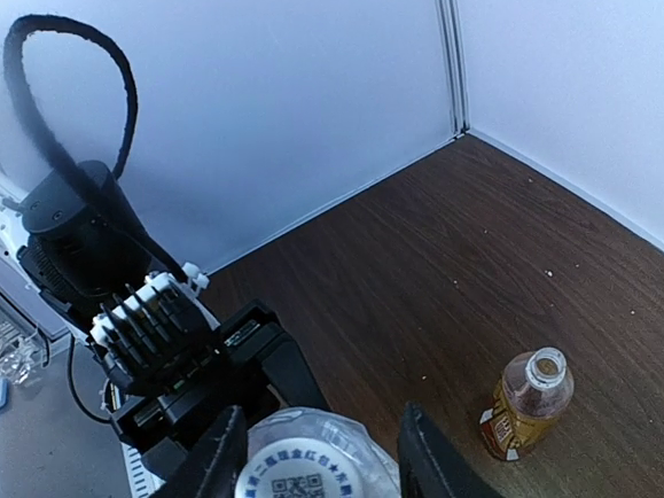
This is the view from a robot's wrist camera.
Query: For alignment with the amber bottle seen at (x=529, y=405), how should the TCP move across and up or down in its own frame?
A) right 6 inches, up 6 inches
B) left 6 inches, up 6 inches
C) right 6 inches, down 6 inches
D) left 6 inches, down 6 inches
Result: C) right 6 inches, down 6 inches
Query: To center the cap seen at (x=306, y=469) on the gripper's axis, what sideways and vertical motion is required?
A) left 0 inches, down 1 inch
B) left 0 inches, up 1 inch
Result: A) left 0 inches, down 1 inch
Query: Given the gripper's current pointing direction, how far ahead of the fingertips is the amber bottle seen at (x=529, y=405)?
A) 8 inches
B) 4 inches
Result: B) 4 inches
